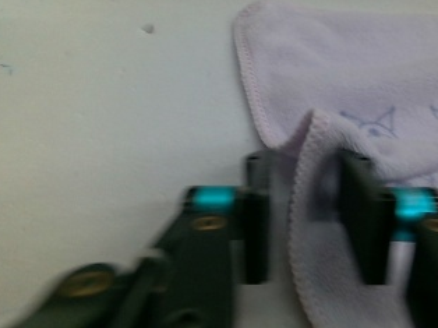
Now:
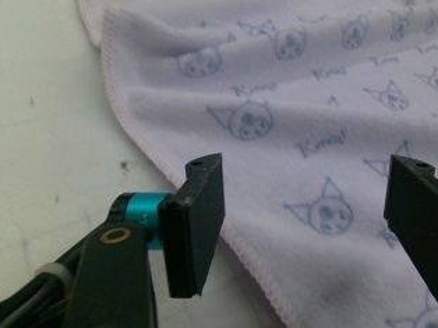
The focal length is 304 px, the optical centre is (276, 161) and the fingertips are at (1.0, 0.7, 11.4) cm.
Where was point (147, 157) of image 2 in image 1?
out of view
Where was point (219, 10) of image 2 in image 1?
[414, 90]
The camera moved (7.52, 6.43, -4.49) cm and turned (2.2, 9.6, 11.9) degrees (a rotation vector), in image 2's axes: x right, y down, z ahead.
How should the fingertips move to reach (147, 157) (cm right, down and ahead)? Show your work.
In image 1: out of view, so can't triangulate
Estimated depth ≈ 13.6 cm
Right of the camera = (x - centre x) * depth / focal length = (147 - 276) * 13.6 / 304 = -5.8 cm
Down from the camera = (y - centre y) * depth / focal length = (157 - 161) * 13.6 / 304 = -0.2 cm
Offset = (right, down, depth) - fingertips = (-5.8, -0.2, 13.6) - (1.0, 0.7, 11.4) = (-6.8, -0.9, 2.2) cm
Is that point where the fingertips would close? no
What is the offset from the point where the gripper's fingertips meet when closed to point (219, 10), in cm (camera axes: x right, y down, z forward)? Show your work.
In image 1: (414, 90)
Lens distortion: small
Without the rotation = (414, 90) rotated by (-2.2, -9.6, -11.9) degrees = (341, 86)
Parallax in x = 341 - 219 = 122 px
Pixels from centre = 341 - 276 = 65 px
Depth = (focal length * move right - pixels from centre * move ahead) / parallax = (304 * 7.52 - 65 * (-4.49)) / 122 = (2286.08 - (-291.85)) / 122 = 2577.93 / 122 = 21.1 cm
Right of the camera = (x - centre x) * depth / focal length = (219 - 276) * 21.1 / 304 = -4.0 cm
Down from the camera = (y - centre y) * depth / focal length = (10 - 161) * 21.1 / 304 = -10.5 cm
Offset = (right, down, depth) - fingertips = (-4.0, -10.5, 21.1) - (1.0, 0.7, 11.4) = (-5.0, -11.2, 9.7) cm
Is that point where the fingertips would close? no
